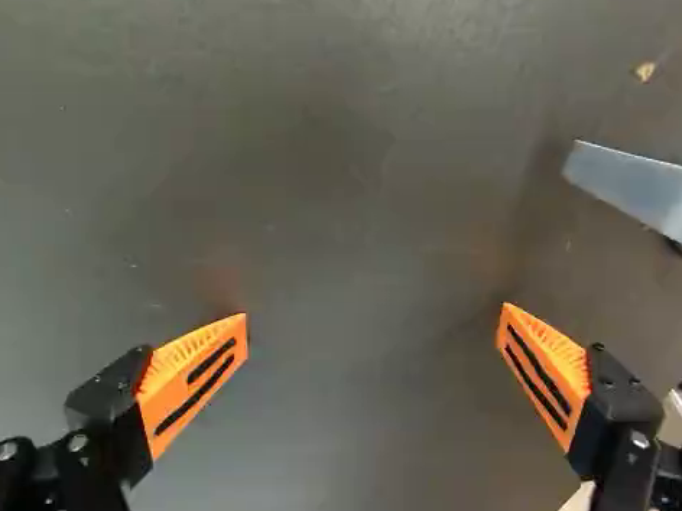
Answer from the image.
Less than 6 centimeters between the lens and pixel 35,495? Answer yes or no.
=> no
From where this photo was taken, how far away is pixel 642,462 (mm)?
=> 94 millimeters
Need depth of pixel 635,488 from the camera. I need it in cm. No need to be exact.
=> 9 centimeters
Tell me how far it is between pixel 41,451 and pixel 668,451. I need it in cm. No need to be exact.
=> 19 centimeters
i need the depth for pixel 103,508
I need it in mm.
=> 91 millimeters
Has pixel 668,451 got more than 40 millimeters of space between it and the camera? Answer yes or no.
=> yes
